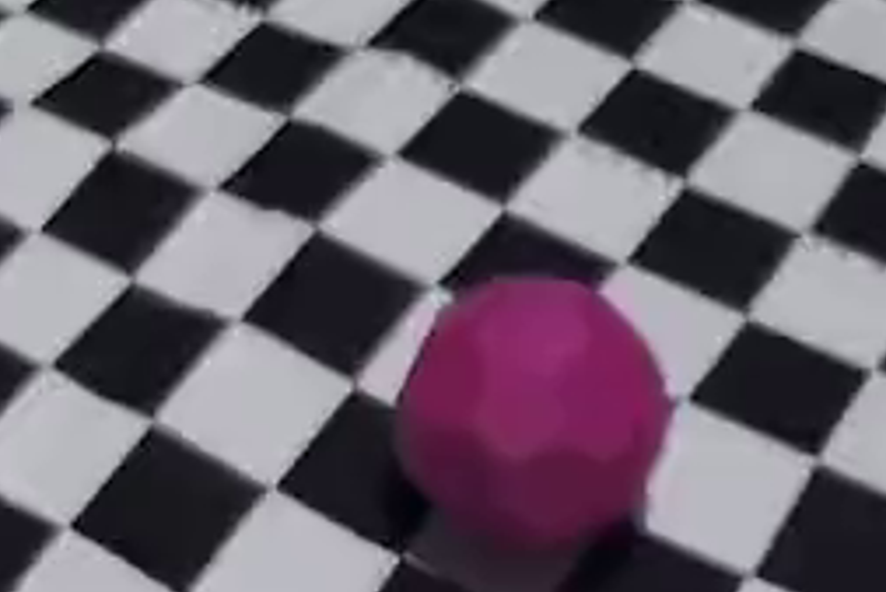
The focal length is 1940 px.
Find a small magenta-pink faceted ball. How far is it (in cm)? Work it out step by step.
Location: (537, 408)
Endpoints: (476, 535), (598, 290)
Size in pixels = √((598 − 476)² + (535 − 290)²) = 274 px
Physical size ≈ 3.3 cm
Distance from the camera = focal length × physical size ÷ size in pixels = 1940 × 3.3 ÷ 274 = 23.4 cm
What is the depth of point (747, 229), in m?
0.286
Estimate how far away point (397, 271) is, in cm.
27.3
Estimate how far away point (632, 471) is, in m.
0.230
